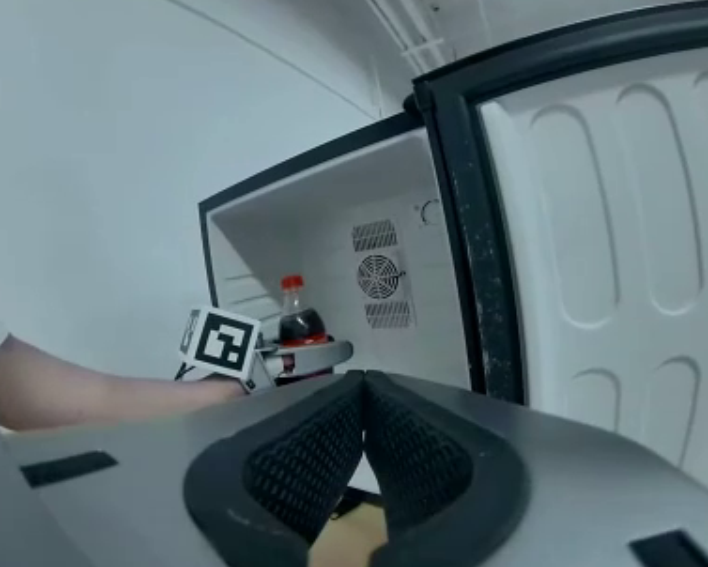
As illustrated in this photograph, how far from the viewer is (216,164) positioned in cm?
86.9

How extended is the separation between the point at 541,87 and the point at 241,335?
34.1 centimetres

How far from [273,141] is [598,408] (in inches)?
50.58

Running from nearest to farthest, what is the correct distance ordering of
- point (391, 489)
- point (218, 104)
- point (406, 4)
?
point (391, 489), point (218, 104), point (406, 4)

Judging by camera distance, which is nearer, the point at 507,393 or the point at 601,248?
the point at 601,248

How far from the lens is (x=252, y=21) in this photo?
37.18 inches

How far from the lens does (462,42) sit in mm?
2633

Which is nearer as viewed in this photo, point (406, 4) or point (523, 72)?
point (523, 72)

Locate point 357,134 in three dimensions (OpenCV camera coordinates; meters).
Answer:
(0.003, -0.151, 0.261)

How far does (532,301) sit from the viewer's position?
0.525 feet

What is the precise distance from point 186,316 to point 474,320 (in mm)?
824

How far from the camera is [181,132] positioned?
74.6 cm

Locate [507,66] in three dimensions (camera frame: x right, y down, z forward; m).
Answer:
(0.100, -0.136, 0.135)

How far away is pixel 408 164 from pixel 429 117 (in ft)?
0.399

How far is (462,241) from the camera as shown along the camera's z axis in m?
0.189

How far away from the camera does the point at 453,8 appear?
207.6 centimetres

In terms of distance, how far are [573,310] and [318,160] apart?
0.274 meters

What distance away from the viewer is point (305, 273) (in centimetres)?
60.3

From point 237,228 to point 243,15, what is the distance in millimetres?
1230

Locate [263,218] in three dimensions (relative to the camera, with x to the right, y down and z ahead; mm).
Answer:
(-160, -111, 480)

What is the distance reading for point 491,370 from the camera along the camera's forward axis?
0.188 metres

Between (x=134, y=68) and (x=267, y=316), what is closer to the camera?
(x=267, y=316)

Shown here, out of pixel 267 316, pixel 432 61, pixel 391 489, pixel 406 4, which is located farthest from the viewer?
pixel 432 61
